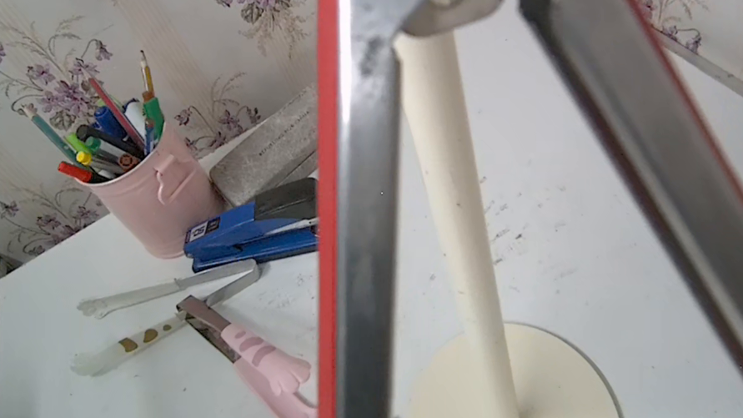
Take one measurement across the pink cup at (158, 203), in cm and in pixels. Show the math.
Physical size ≈ 8.4 cm
Opposite edges: (126, 226), (205, 173)
Size in pixels = √((205 - 126)² + (226 - 173)²) = 95 px
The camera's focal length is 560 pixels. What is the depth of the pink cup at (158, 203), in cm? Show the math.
Distance = focal length × physical size / size in pixels = 560 × 8.4 / 95 = 49.5 cm
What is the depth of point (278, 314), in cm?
48.6
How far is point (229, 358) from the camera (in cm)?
46.7
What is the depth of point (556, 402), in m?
0.376
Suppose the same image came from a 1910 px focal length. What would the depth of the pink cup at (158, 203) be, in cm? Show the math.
Distance = focal length × physical size / size in pixels = 1910 × 8.4 / 95 = 168.9 cm
